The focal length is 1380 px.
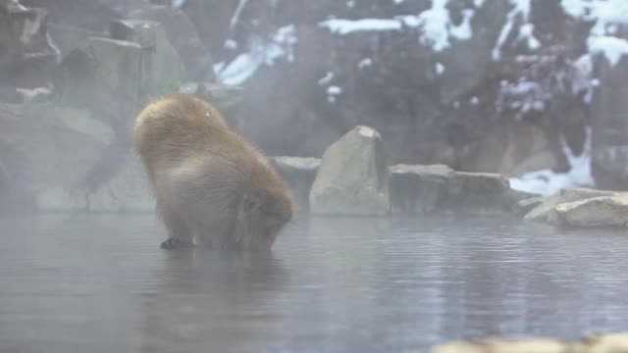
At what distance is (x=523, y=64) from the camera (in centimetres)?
2305

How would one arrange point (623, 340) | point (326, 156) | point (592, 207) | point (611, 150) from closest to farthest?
point (623, 340)
point (592, 207)
point (326, 156)
point (611, 150)

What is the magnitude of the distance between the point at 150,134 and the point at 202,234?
39.6 inches

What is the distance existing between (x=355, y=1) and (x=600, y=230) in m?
11.3

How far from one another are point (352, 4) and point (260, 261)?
16.0 m

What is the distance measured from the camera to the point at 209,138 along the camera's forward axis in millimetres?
9758

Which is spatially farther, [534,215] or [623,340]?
[534,215]

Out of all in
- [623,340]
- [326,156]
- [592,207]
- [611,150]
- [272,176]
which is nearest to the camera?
[623,340]

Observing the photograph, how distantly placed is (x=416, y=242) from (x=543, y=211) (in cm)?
550

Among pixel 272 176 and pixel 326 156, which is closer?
pixel 272 176

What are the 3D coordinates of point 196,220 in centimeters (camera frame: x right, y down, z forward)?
(-80, 30, 949)

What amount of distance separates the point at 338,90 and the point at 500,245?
12445 millimetres

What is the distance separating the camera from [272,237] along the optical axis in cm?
947

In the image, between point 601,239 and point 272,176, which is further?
point 601,239

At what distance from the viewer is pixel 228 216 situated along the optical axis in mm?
9367

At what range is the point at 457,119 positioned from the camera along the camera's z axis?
74.4ft

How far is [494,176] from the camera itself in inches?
724

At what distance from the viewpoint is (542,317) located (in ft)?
18.4

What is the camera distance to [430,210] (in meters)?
18.2

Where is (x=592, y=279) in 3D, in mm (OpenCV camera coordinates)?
(1499, 558, 7449)

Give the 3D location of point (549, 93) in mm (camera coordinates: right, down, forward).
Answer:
(3875, -1367, 22797)

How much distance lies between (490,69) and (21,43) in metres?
7.76

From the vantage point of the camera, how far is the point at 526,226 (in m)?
14.3
